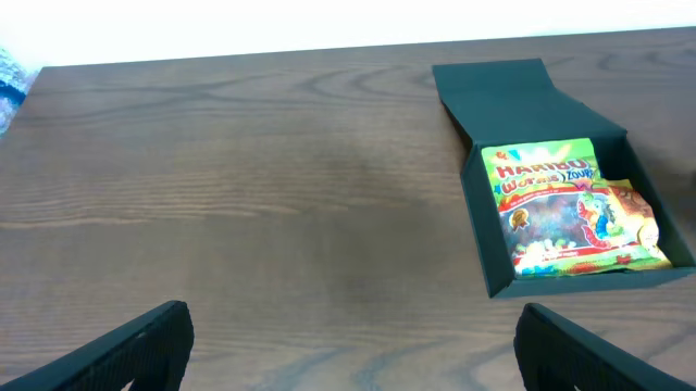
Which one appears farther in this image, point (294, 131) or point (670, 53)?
point (670, 53)

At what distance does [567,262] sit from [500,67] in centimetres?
39.5

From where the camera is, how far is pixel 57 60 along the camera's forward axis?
0.682m

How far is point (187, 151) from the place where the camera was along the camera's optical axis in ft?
1.867

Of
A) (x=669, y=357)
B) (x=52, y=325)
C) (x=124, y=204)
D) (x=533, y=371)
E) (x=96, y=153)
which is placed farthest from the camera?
(x=96, y=153)

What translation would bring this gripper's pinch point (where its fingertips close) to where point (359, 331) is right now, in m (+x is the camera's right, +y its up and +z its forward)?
(0.011, -0.129, 0.328)

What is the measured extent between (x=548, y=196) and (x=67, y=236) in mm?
647

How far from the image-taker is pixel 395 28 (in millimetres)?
654

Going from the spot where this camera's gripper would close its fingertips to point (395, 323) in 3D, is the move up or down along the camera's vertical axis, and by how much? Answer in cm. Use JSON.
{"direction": "down", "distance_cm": 12.0}

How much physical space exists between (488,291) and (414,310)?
0.315 feet

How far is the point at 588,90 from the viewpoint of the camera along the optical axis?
23.38 inches

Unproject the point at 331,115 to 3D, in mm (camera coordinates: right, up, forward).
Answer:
(-34, 136, 593)

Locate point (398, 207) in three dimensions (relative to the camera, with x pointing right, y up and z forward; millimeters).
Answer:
(67, -16, 502)

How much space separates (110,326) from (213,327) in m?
0.133

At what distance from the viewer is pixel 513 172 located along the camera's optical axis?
1.403 feet

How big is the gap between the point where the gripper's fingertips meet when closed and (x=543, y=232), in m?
0.364

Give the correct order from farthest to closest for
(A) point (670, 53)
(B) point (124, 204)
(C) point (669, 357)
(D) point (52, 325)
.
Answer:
1. (A) point (670, 53)
2. (B) point (124, 204)
3. (D) point (52, 325)
4. (C) point (669, 357)

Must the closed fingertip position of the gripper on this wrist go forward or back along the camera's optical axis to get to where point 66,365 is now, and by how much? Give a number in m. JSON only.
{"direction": "back", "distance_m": 0.035}

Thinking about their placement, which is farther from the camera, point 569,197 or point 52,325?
point 52,325

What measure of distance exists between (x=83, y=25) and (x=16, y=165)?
27.0cm

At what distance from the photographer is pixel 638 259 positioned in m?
0.388

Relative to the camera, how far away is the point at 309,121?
0.589 m

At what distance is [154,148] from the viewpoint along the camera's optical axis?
576mm

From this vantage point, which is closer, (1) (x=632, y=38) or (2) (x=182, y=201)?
(2) (x=182, y=201)

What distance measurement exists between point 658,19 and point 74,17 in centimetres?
105.8

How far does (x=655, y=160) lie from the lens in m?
0.522

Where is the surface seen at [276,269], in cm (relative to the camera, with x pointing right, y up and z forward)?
(-9.8, -9.7, 46.6)
